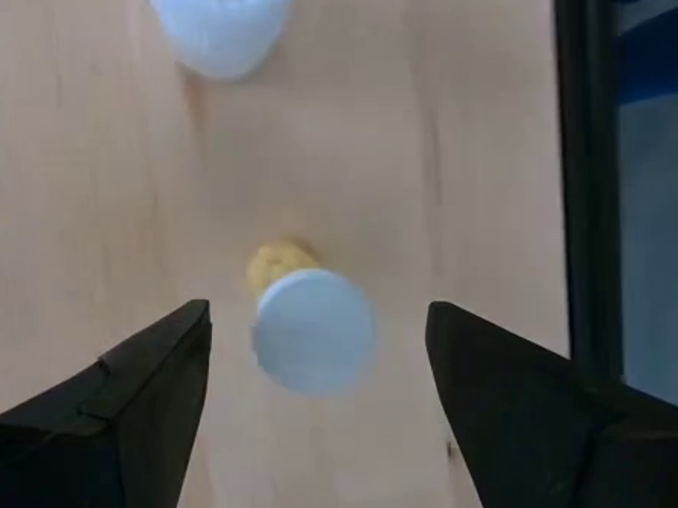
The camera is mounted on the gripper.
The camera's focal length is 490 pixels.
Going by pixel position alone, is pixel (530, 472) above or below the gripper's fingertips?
below

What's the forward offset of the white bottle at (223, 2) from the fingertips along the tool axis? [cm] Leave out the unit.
0.7

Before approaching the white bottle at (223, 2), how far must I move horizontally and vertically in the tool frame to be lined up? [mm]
left by 22 and up by 66

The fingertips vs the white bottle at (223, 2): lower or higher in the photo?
lower

